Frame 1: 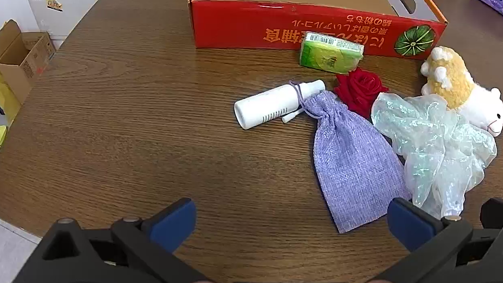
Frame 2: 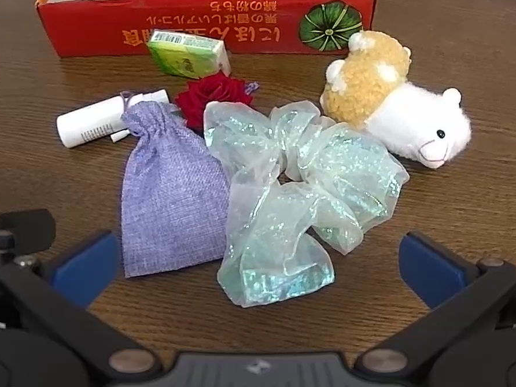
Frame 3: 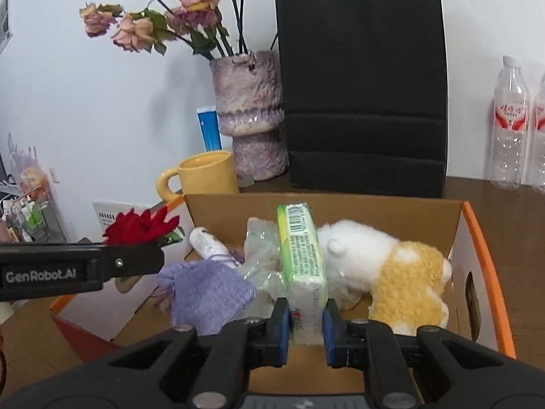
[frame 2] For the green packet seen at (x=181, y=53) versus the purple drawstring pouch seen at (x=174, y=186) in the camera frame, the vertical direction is up.
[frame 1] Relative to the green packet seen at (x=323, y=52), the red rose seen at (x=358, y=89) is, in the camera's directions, 3.5 centimetres right, 4.3 centimetres down and 2.2 centimetres back.
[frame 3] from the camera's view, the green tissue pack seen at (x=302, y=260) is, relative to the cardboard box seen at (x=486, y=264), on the left.
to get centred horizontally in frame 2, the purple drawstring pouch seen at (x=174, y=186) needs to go right.
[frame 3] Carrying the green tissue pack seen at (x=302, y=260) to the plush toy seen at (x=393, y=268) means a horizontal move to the right in the frame.
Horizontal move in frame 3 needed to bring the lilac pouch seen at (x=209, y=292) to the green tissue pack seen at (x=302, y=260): right.
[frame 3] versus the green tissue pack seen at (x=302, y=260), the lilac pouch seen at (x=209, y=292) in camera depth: farther
